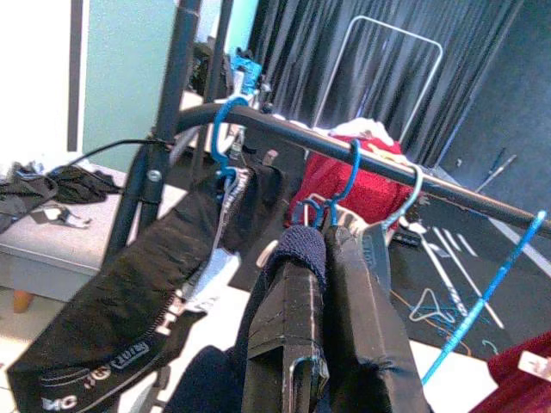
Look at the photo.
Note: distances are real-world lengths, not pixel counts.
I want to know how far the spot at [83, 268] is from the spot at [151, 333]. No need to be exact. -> 0.65 m
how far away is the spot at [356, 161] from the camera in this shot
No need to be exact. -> 0.35 m
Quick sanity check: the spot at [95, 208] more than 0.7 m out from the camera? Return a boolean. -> True
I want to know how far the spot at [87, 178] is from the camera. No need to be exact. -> 1.08 m
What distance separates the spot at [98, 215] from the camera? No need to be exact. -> 0.99 m
